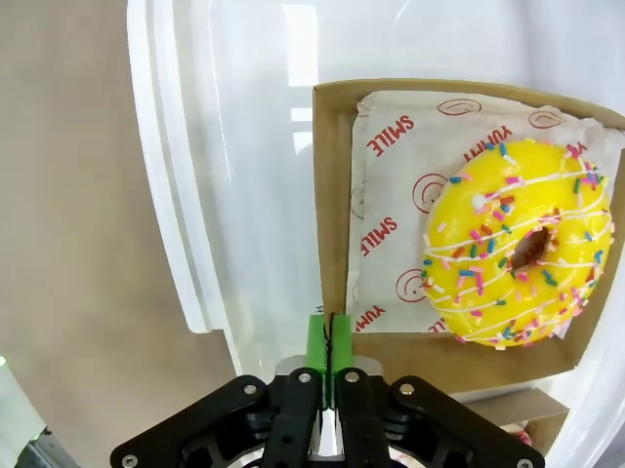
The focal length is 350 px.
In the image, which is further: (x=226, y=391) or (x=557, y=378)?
(x=557, y=378)

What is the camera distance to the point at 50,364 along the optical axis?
214 mm

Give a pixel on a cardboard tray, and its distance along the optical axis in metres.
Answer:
(337, 205), 0.141 metres

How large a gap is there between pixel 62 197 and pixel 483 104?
0.688ft

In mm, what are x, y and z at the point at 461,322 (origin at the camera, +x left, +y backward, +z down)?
(-61, -135, 33)

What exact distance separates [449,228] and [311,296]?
0.237 ft

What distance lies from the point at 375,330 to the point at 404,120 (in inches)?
3.96

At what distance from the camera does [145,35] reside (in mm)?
104

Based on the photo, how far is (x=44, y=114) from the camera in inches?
5.61

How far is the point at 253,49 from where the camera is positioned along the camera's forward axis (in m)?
0.120

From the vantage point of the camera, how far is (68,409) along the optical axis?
0.237 metres

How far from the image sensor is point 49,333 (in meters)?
0.201

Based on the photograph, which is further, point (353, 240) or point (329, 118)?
point (353, 240)

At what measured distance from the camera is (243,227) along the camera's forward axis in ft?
0.490

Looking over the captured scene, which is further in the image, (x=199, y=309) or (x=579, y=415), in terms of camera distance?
(x=579, y=415)

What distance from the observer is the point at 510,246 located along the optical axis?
117 mm

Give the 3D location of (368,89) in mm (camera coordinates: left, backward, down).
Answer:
(-20, -118, -55)

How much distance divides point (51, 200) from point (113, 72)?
0.082 meters
